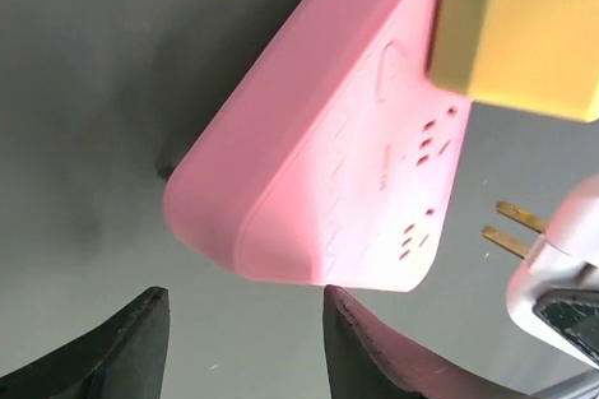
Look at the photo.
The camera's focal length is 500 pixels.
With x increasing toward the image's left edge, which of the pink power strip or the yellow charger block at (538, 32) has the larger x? the pink power strip
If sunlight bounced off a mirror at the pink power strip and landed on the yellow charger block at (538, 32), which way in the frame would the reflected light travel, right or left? right
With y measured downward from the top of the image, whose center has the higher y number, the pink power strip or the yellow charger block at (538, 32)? the pink power strip
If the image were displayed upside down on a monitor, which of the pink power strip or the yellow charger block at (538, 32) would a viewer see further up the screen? the pink power strip
